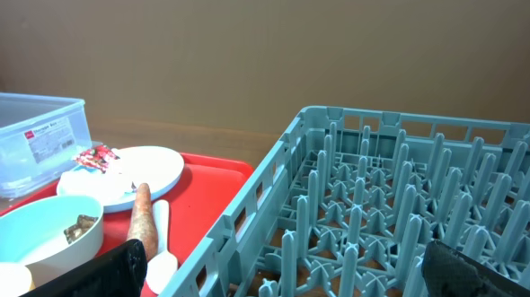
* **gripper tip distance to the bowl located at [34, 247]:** 0.41 meters
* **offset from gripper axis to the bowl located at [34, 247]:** 0.30 meters left; 0.18 meters down
